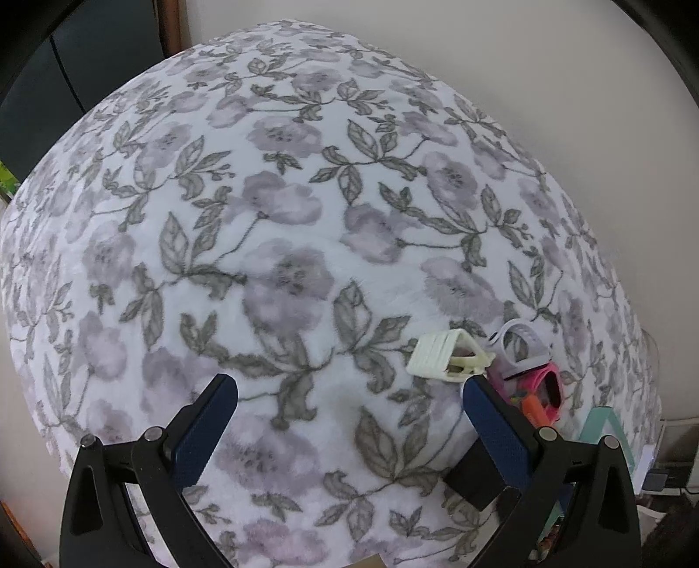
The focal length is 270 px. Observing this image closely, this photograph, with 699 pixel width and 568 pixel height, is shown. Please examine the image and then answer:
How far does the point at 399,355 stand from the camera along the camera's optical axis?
185 millimetres

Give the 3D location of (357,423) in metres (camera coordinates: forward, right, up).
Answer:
(0.169, 0.006, -0.083)

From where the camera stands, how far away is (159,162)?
190mm

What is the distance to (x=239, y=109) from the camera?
22.0 centimetres

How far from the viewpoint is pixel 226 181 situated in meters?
0.196

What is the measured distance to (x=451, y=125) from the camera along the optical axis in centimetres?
26.5

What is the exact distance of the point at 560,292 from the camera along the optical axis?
0.759 feet

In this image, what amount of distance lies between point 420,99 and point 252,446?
0.411 m

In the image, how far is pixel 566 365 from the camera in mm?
212

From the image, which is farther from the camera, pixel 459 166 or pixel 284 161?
pixel 459 166

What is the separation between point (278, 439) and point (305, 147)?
241 millimetres

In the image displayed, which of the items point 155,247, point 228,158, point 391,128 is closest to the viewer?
point 155,247

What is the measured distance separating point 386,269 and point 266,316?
91 mm

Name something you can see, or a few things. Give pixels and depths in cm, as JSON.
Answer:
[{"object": "cream clip", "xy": [441, 353], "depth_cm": 14.8}]

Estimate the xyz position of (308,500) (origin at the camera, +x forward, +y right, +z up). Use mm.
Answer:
(149, -28, -140)

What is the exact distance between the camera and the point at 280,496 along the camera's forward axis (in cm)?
14.6

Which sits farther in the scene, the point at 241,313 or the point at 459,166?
the point at 459,166

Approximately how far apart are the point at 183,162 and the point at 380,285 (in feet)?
0.706
